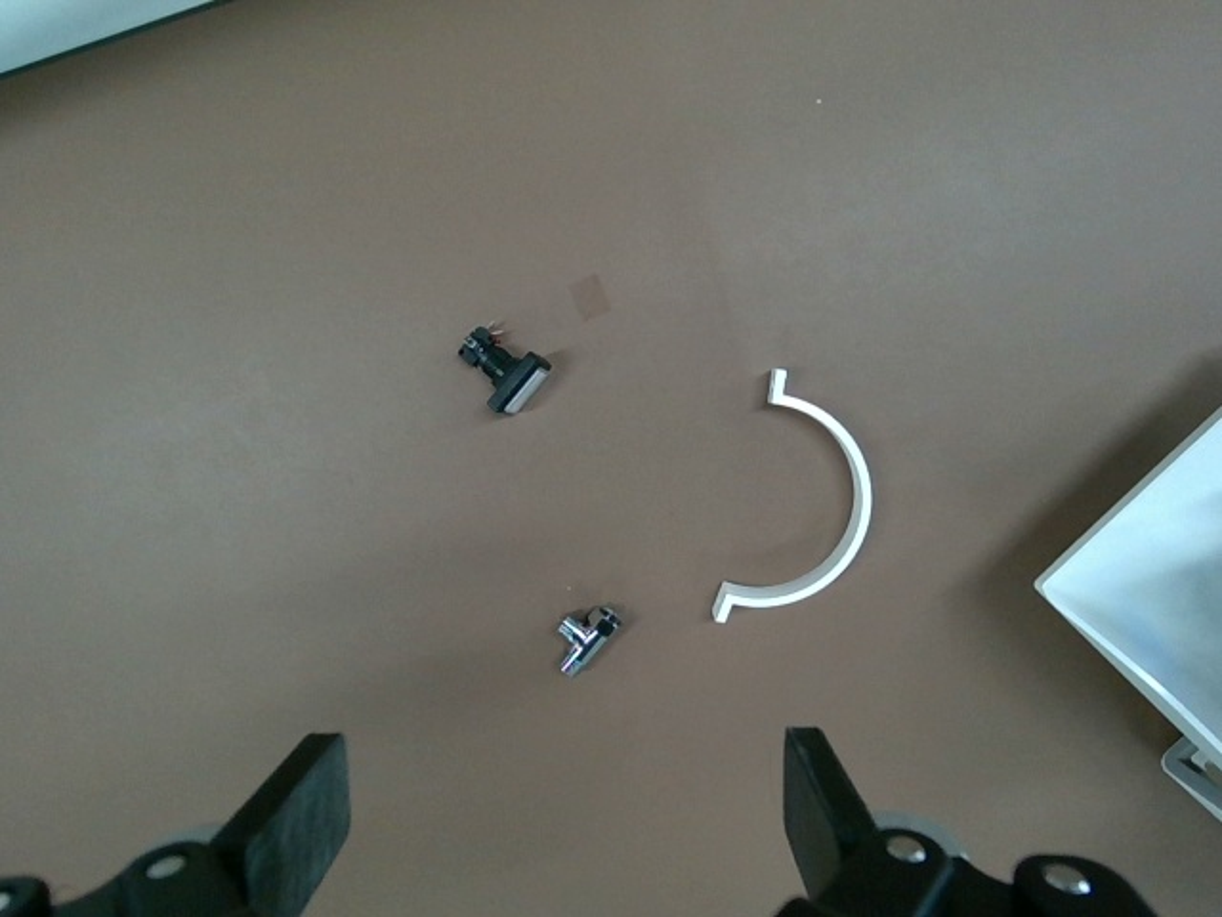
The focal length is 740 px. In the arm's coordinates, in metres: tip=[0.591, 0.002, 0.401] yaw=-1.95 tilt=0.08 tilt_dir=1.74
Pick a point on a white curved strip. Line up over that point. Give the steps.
White curved strip: pixel (753, 597)
Going straight down, the gripper lands at: (639, 479)
Error right in the picture ≈ 0.085 m
Error up in the picture ≈ -0.088 m
Picture right, in the arm's axes = (cos(yaw), sin(yaw)) = (cos(-1.95), sin(-1.95)) = (-0.370, -0.929)
Picture up, in the arm's axes = (-sin(yaw), cos(yaw)) = (0.929, -0.370)
Move = error right × picture right + error up × picture up = 0.085 × (-0.370, -0.929) + (-0.088) × (0.929, -0.370) = (-0.113, -0.046) m
Target = tip + move = (0.591, 0.002) + (-0.113, -0.046) = (0.478, -0.044) m
Length of the move = √((-0.113)² + (-0.046)²) = 0.122 m
Lined up before moving (within 0.02 m)? 0.122 ≥ 0.02, so no
